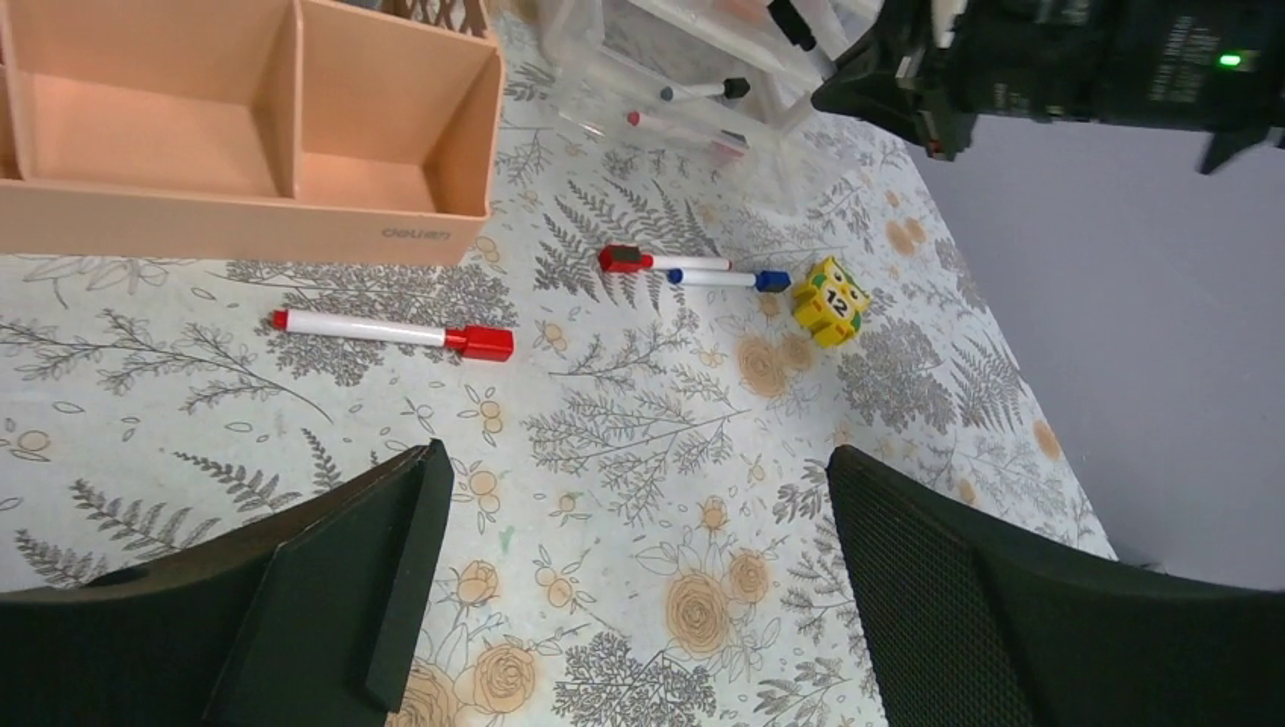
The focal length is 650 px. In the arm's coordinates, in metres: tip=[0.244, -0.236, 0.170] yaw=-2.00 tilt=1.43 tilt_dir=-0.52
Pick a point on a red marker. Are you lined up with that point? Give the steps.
Red marker: at (479, 341)
Where the gripper would land if lowered straight down: (425, 582)
Error right in the image ≈ 0.002 m
Error up in the image ≈ 0.110 m
Image right, in the arm's axes = (cos(yaw), sin(yaw)) = (cos(-2.00), sin(-2.00)) = (-0.416, -0.909)
Image up, in the arm's axes = (-sin(yaw), cos(yaw)) = (0.909, -0.416)
Move = error right × image right + error up × image up = 0.002 × (-0.416, -0.909) + 0.110 × (0.909, -0.416) = (0.099, -0.048) m
New position = tip + move = (0.244, -0.236) + (0.099, -0.048) = (0.343, -0.284) m
Distance to move = √(0.099² + (-0.048)²) = 0.110 m
Lined up (within 0.02 m)? 0.110 ≥ 0.02, so no
